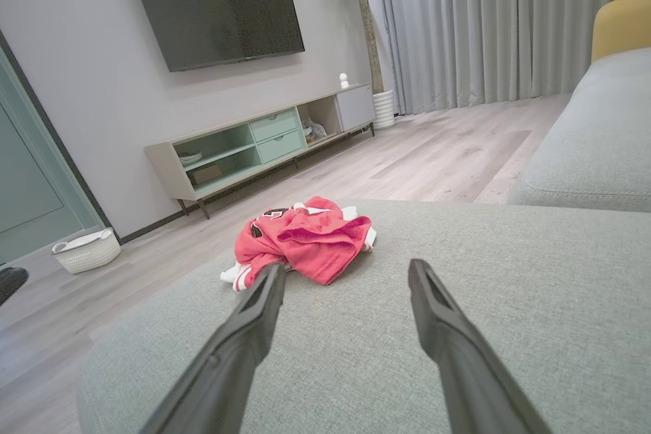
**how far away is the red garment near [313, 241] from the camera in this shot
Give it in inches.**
13.1 inches.

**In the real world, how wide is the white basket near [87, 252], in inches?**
7.8 inches.

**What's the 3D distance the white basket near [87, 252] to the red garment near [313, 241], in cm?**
189.3 centimetres.

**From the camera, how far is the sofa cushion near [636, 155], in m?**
0.467 metres.

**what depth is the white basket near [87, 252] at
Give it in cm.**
164.0 centimetres.

